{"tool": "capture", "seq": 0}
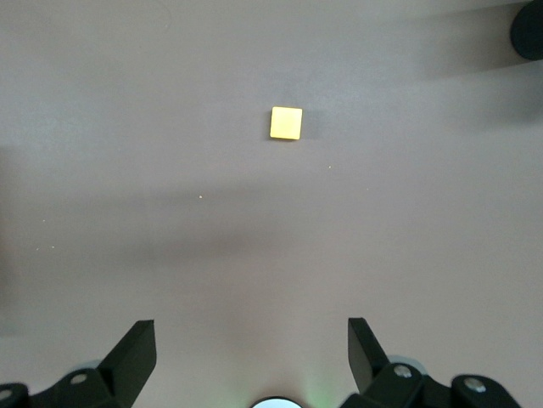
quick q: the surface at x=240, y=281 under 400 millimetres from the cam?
no

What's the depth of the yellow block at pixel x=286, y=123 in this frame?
About 543 millimetres.

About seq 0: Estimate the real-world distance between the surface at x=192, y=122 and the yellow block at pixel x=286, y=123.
Looks like 174 millimetres.

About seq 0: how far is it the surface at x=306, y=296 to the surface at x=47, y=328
Just about 547 millimetres.

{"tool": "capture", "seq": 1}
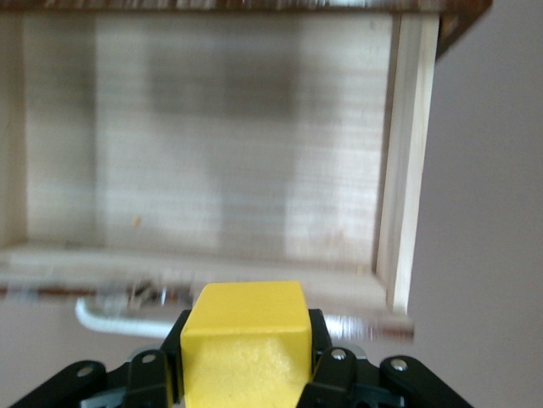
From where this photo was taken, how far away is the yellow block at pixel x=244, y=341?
About 118 millimetres from the camera.

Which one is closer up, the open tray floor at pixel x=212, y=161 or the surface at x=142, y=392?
The surface at x=142, y=392, it seems.

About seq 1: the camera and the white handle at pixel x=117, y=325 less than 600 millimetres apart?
yes

